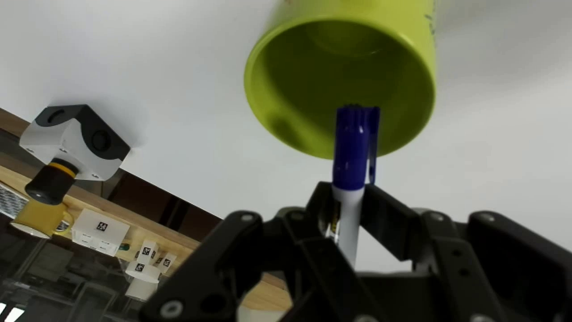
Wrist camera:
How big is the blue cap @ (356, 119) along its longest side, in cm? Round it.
4
